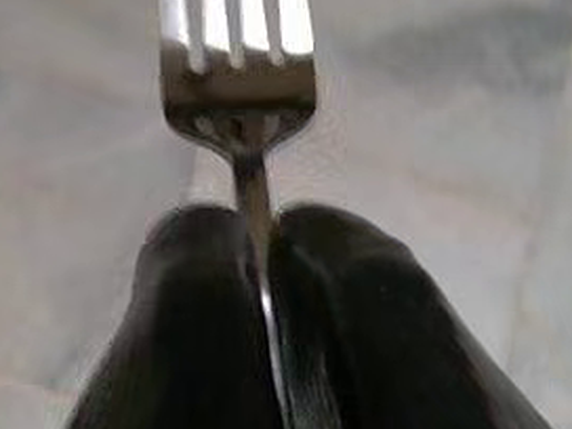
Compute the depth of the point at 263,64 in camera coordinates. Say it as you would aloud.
One hundred eighteen millimetres.
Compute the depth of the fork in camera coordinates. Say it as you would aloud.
One hundred eighteen millimetres.
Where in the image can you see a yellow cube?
Not found.
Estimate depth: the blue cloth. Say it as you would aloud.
No blue cloth visible.
